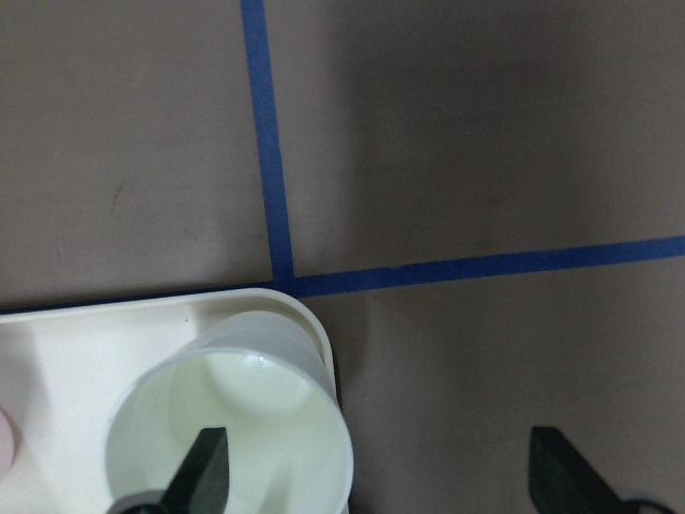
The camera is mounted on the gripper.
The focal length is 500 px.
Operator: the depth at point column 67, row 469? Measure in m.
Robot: It's roughly 0.238 m from the lens.
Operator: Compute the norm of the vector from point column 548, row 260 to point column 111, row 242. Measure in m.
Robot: The distance is about 0.202 m.
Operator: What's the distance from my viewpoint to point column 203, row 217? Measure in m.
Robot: 0.224 m.
